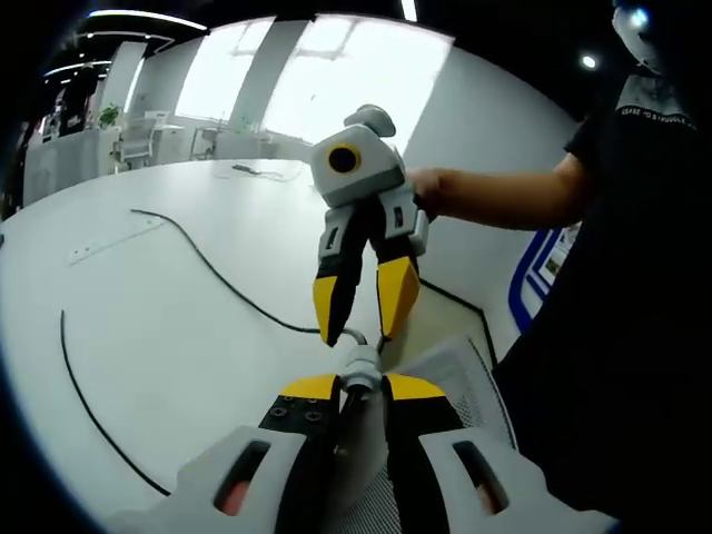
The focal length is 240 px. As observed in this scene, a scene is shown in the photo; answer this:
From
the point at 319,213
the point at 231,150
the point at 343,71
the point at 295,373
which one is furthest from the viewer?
the point at 343,71

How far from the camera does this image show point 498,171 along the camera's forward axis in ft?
6.425

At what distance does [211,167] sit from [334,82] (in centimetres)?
210.8

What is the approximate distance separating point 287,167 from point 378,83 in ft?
5.239

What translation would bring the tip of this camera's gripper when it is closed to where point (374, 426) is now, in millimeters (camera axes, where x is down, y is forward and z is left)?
(146, 143, -16)

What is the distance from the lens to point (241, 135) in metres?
1.340

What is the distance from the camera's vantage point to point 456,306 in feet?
8.380

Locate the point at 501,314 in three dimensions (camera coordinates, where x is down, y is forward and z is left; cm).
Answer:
(44.0, 201.9, -141.1)

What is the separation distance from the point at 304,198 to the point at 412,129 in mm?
1810

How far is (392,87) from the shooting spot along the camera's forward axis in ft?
6.558

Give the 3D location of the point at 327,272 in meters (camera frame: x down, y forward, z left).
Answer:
(0.001, 0.174, 0.024)

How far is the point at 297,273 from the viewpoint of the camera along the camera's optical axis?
1.653 feet

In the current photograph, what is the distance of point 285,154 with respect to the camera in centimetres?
259.3

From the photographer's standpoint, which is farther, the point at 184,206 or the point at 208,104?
the point at 208,104

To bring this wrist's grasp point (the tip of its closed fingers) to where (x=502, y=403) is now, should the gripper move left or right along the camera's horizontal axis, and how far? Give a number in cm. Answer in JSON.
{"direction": "right", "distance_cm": 13.4}

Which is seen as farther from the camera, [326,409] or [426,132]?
[426,132]

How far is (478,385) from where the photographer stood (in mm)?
197

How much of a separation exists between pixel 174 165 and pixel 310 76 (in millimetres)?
2343

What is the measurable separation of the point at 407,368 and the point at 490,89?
2.770 metres

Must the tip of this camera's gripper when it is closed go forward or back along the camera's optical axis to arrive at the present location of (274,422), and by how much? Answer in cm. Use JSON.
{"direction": "back", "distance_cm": 4.9}

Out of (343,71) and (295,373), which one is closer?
(295,373)

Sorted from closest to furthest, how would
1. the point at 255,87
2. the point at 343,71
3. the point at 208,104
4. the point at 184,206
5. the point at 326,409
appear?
the point at 326,409 < the point at 184,206 < the point at 343,71 < the point at 255,87 < the point at 208,104

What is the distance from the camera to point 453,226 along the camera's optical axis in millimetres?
2301

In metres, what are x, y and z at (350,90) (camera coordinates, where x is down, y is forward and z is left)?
(-2.062, 2.135, 0.099)

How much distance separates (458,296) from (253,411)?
8.738 feet

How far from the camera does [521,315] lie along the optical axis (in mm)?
1627

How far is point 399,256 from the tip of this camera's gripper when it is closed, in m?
0.082
